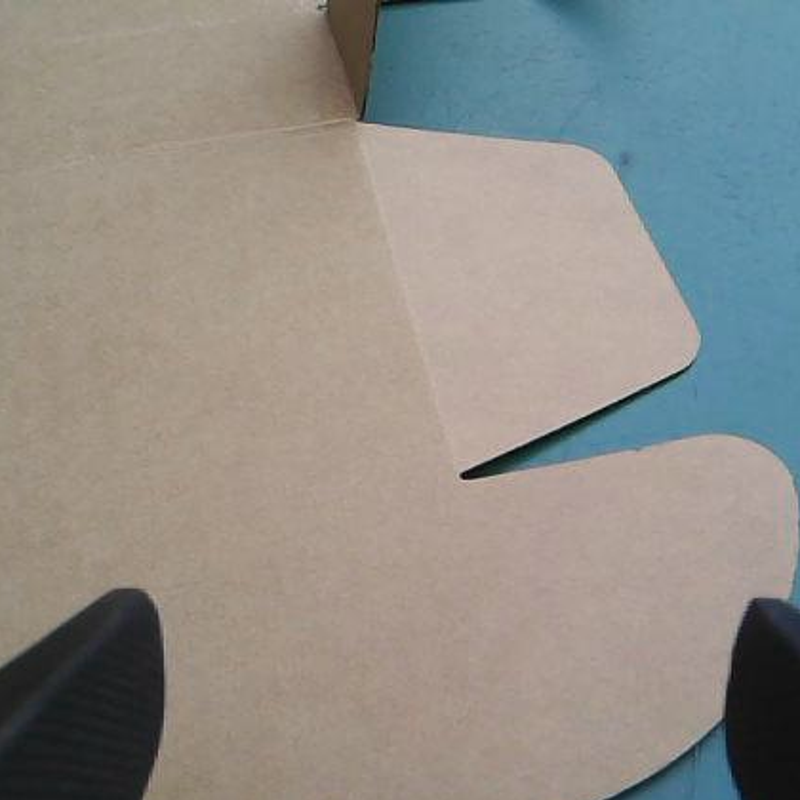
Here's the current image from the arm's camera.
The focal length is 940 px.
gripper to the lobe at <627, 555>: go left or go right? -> Right.
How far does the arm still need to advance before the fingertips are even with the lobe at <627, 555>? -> 14.5 cm.
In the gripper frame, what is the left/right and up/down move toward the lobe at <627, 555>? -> 5.5 cm to the right / 6.6 cm down.
